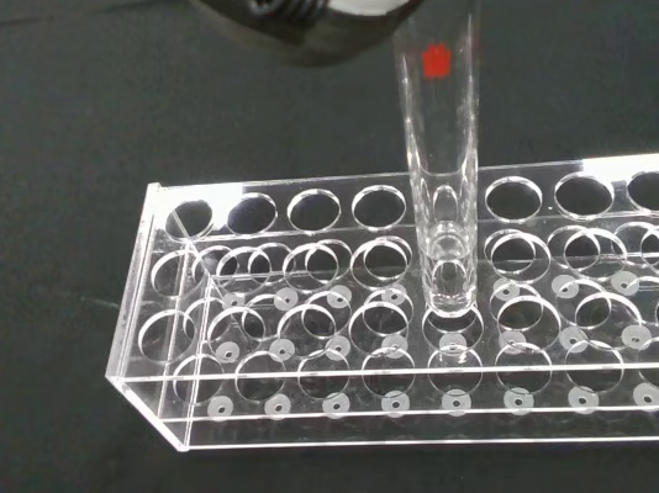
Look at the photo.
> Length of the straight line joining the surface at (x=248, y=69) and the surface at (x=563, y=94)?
Roughly 17.1 cm in a straight line.
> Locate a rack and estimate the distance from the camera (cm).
(x=436, y=332), 29.4 cm
